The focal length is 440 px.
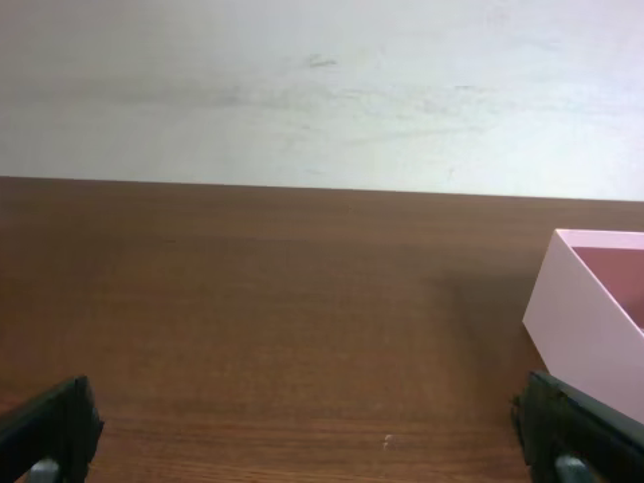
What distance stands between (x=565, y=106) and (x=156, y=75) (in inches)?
20.97

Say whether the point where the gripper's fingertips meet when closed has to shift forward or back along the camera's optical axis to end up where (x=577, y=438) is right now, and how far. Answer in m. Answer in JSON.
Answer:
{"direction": "back", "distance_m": 0.019}

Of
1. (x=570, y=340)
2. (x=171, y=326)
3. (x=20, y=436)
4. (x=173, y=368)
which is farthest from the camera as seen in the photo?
(x=171, y=326)

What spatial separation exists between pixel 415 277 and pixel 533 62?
0.318m

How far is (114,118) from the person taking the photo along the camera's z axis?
0.598 meters

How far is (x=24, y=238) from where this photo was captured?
1.615 ft

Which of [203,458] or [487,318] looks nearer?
[203,458]

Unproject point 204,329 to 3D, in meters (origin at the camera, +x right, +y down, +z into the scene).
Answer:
(-0.101, 0.075, 0.370)

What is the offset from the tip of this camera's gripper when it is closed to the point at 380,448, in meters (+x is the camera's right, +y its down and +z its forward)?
(0.041, 0.098, 0.182)

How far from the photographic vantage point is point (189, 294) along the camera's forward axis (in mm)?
411

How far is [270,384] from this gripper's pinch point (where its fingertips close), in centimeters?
23.9

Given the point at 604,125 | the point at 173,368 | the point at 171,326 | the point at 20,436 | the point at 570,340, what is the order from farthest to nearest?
1. the point at 604,125
2. the point at 171,326
3. the point at 173,368
4. the point at 570,340
5. the point at 20,436

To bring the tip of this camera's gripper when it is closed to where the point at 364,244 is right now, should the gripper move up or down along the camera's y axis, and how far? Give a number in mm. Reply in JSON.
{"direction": "up", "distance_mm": 30}

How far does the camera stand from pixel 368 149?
1.988 feet

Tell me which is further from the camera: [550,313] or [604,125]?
[604,125]

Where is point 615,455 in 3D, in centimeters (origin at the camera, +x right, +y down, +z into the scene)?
(4.5, 3.3, 6.7)

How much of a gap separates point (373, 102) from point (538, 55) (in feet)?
0.673

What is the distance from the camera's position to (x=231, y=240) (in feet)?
1.646

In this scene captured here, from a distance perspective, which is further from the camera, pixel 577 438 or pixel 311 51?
pixel 311 51

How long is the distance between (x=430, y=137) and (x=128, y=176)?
0.441m

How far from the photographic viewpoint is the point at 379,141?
59.8cm

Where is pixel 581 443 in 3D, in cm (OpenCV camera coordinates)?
(4.4, 3.4, 7.5)

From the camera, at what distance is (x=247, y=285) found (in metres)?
0.426

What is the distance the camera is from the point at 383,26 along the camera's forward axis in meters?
0.525

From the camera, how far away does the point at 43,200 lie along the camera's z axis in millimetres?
583

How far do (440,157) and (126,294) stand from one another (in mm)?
435

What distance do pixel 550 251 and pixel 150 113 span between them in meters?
0.518
